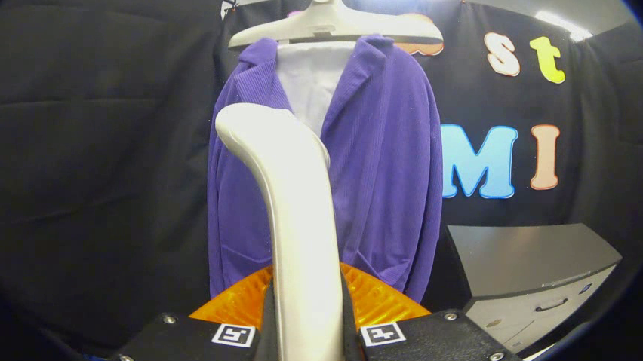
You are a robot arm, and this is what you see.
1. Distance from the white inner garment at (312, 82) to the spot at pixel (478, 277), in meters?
About 0.482 m.
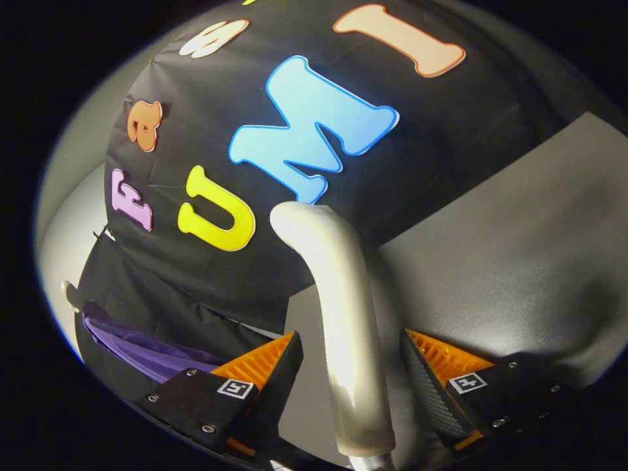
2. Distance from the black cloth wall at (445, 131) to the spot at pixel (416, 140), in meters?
About 0.076 m.
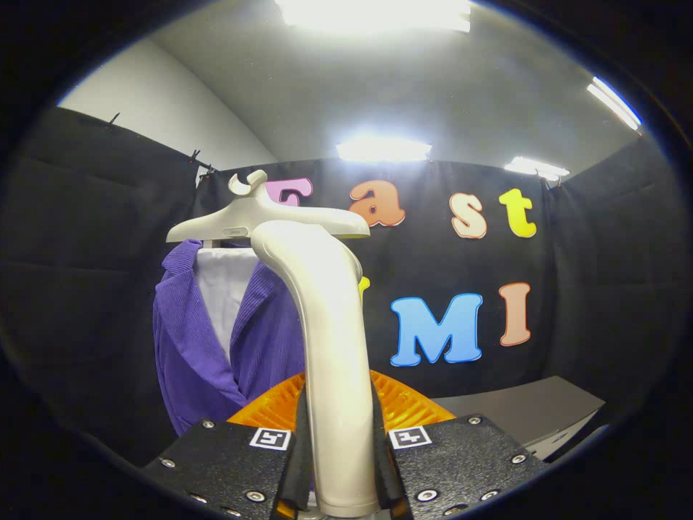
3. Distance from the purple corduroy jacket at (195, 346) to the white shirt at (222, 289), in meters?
About 0.110 m.
